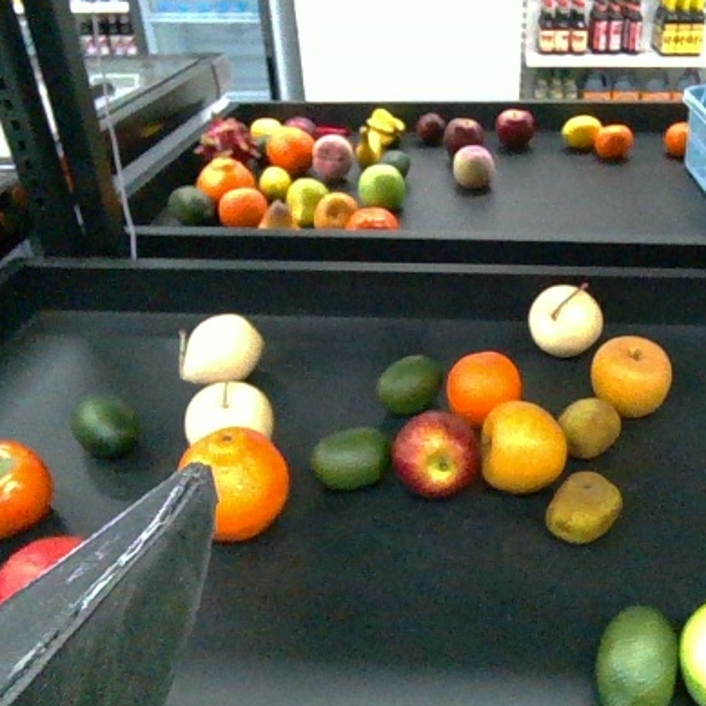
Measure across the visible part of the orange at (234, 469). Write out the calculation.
Physical size ≈ 9.5 cm
Edges: (215, 432), (265, 529)
Apparent size = √((265 - 215)² + (529 - 432)²) = 109 px
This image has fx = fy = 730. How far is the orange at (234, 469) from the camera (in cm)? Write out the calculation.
Distance = focal length × physical size / apparent size = 730 × 9.5 / 109 = 63.6 cm
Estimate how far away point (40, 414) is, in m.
0.817
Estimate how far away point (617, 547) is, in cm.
64.5
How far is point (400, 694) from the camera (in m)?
0.535
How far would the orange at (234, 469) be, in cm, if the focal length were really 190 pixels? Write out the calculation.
Distance = focal length × physical size / apparent size = 190 × 9.5 / 109 = 16.6 cm
